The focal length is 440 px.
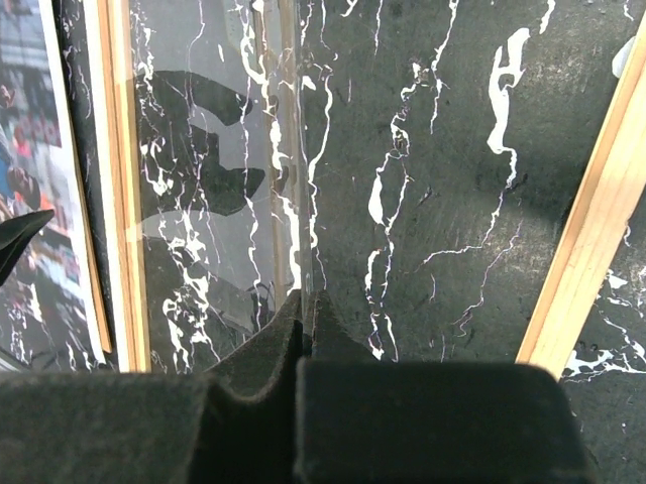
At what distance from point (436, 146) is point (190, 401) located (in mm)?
203

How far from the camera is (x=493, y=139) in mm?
200

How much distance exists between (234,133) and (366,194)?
3.90 inches

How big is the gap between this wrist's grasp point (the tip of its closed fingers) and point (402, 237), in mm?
105

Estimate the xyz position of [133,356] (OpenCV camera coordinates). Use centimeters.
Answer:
(-18.2, 11.0, 42.0)

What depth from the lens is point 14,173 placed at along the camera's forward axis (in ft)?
1.469

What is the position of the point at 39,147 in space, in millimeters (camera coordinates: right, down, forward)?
(-262, -87, 406)

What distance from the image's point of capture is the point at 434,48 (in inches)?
7.95

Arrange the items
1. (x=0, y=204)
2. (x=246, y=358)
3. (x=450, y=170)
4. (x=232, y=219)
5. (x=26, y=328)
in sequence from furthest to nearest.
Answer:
(x=26, y=328) → (x=0, y=204) → (x=232, y=219) → (x=450, y=170) → (x=246, y=358)

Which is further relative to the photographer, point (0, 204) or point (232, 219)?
point (0, 204)

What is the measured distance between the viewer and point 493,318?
0.739 feet

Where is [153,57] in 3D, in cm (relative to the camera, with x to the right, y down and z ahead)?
(-11.5, -12.6, 30.0)

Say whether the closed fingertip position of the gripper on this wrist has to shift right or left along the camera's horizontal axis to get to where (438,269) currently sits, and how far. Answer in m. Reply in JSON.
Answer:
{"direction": "right", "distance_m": 0.067}

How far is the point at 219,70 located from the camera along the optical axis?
10.74 inches

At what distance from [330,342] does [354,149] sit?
0.163 meters

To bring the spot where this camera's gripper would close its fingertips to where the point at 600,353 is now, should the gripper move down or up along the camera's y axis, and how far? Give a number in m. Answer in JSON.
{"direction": "down", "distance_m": 0.034}

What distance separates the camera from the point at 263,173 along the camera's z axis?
0.279 m

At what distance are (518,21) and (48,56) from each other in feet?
1.157

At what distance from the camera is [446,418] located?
1.20 inches

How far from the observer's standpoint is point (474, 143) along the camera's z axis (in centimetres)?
20.5

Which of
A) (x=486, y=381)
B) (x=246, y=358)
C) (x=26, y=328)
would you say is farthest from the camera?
(x=26, y=328)

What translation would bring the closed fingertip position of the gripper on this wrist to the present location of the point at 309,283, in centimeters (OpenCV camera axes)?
(-0.4, 0.8, 13.7)

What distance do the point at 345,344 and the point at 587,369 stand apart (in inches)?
6.83

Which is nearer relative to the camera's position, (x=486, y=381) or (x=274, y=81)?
(x=486, y=381)

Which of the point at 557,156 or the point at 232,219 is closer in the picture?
the point at 557,156

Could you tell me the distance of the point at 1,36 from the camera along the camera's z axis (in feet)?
1.260
